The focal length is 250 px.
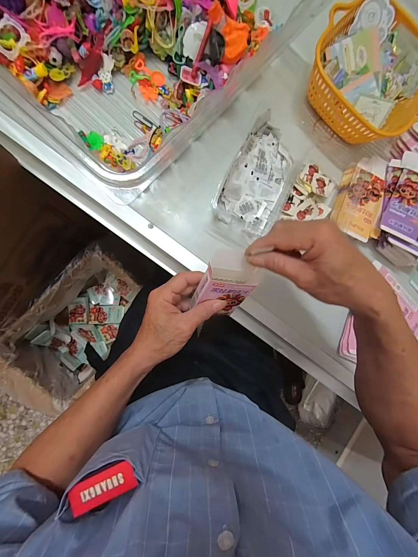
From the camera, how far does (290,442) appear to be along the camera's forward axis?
0.292m

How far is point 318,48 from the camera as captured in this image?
36.8 cm

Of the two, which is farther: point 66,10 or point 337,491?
point 66,10

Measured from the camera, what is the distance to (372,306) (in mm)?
242

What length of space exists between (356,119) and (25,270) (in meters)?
0.758

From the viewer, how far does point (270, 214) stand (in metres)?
0.425

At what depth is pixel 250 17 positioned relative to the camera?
40.2 cm

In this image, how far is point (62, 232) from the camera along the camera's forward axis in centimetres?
68.4

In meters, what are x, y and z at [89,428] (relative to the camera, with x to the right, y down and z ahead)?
(-0.145, 0.182, 0.300)

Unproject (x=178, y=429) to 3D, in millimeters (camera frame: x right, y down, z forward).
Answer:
(-38, 190, 312)

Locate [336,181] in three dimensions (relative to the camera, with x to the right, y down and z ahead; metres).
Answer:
(0.234, -0.178, 0.455)

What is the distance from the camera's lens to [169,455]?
25.3cm

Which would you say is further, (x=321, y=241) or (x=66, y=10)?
(x=66, y=10)

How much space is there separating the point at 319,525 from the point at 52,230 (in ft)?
2.424

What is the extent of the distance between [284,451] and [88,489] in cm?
20.4

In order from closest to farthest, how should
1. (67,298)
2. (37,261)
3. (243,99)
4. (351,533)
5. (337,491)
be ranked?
1. (351,533)
2. (337,491)
3. (243,99)
4. (37,261)
5. (67,298)

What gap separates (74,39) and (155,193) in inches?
9.29

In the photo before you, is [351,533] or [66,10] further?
[66,10]

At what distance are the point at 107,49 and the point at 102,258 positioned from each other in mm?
513

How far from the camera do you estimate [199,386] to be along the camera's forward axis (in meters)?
0.373

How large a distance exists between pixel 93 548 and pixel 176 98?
54.1 cm

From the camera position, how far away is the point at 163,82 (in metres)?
0.400

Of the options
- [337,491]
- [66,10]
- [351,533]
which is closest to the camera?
[351,533]
